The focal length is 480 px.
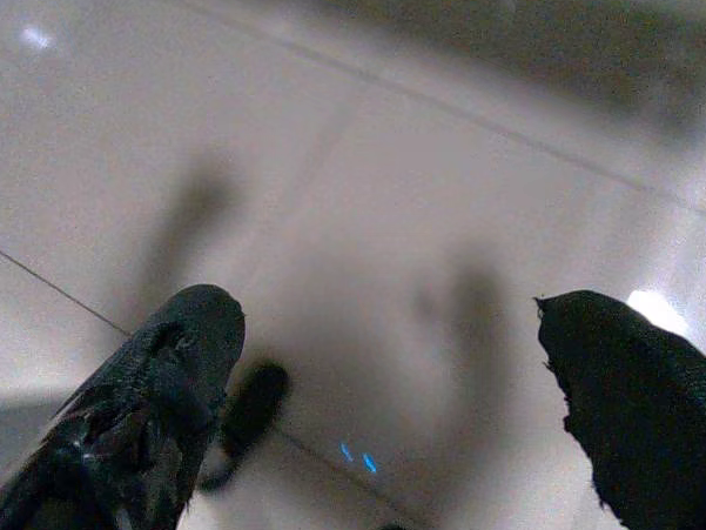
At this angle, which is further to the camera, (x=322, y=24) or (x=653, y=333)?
(x=322, y=24)

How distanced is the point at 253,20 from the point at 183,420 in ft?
3.15

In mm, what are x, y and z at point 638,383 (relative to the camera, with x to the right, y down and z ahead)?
(44, 18, 73)

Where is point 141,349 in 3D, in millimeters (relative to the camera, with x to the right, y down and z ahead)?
(-32, 13, 73)

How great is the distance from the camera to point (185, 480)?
73 mm

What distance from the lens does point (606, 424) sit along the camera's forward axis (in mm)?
81

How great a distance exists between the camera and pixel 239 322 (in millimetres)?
104

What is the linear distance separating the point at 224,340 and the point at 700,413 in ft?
0.25

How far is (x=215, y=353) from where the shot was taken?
0.09 meters

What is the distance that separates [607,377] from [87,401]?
0.262 feet

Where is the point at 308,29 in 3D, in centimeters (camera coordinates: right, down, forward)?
(-8.2, -43.2, 86.7)

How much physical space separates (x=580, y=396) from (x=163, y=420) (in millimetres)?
72

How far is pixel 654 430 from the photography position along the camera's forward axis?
0.230ft

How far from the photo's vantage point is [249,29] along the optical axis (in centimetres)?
88.1

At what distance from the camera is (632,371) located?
0.242ft

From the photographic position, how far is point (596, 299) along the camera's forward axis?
0.09 metres

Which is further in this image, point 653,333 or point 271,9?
point 271,9

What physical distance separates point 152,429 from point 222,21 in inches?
38.65

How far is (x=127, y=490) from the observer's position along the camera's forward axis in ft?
0.20

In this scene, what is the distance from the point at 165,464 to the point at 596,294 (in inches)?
3.24
